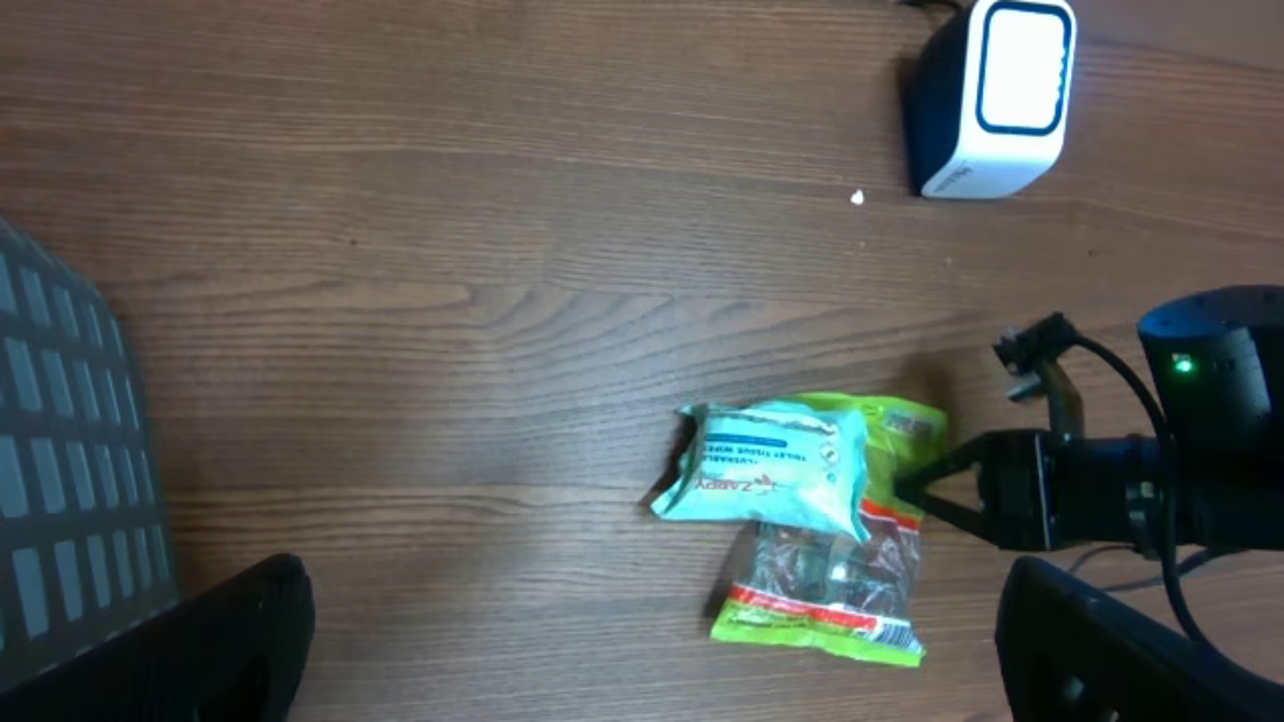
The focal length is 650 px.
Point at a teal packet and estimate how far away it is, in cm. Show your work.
Pixel: (773, 460)
Endpoints: (685, 454), (866, 476)
Span in the image = sqrt((866 - 685)^2 + (476 - 454)^2) = 182 px
Physical span: about 11.2 cm
Depth = focal length * physical span / span in the image = 650 * 11.2 / 182 = 40.0 cm
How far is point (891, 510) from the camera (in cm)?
42.0
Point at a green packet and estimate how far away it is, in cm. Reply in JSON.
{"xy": [823, 588], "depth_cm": 40.5}
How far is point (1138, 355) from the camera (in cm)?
52.6
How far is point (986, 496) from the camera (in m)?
0.38
